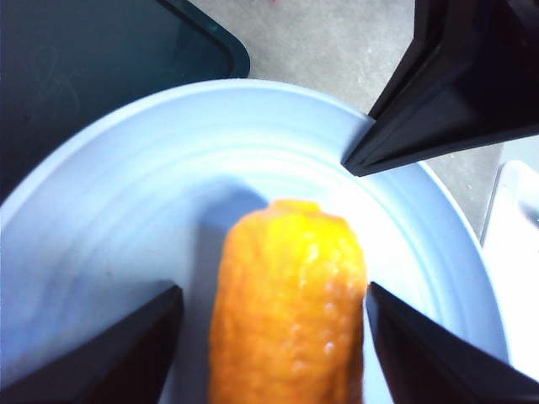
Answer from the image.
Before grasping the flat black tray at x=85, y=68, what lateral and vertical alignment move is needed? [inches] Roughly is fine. 5 in left, 3 in up.
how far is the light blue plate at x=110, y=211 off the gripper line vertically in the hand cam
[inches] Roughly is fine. 1 in up.
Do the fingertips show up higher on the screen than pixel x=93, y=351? Yes.
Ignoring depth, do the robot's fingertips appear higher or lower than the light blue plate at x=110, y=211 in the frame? Lower.
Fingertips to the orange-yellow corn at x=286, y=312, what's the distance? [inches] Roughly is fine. 1 in.
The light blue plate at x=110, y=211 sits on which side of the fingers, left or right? Left.
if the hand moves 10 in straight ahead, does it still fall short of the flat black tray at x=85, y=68 No.
